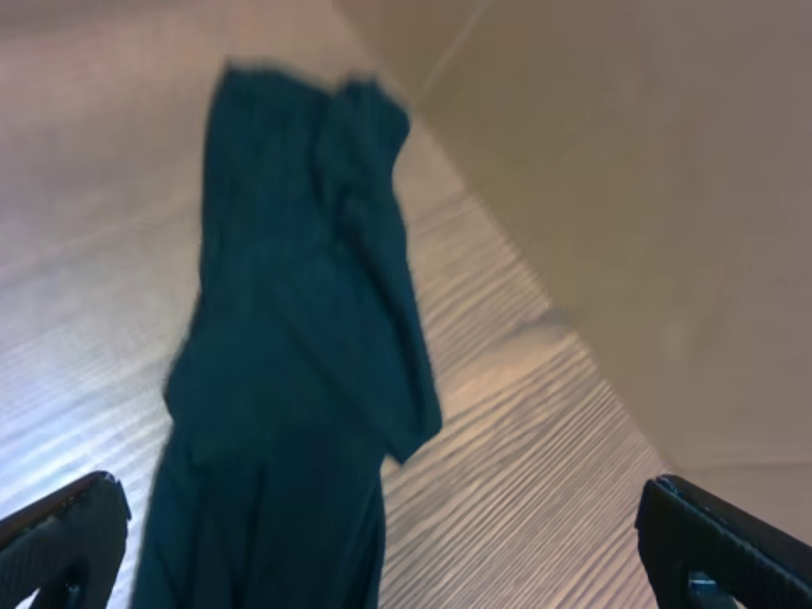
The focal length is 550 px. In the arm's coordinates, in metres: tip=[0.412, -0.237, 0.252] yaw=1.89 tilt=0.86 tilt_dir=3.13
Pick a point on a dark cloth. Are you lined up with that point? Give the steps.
Dark cloth: pixel (301, 396)
Spot straight below the gripper: (223, 510)
Gap right in the picture ≈ 0.042 m
Gap up in the picture ≈ 0.070 m
Picture right, in the arm's axes = (cos(yaw), sin(yaw)) = (cos(1.89), sin(1.89)) = (-0.314, 0.949)
Picture up, in the arm's axes = (-sin(yaw), cos(yaw)) = (-0.949, -0.314)
Move = gap right * picture right + gap up * picture up = 0.042 * (-0.314, 0.949) + 0.070 * (-0.949, -0.314) = (-0.080, 0.018) m
Goal = tip + move = (0.412, -0.237) + (-0.080, 0.018) = (0.332, -0.219) m
Distance to move = sqrt((-0.080)^2 + 0.018^2) = 0.082 m
Lined up (within 0.02 m)? 0.082 >= 0.02, so no
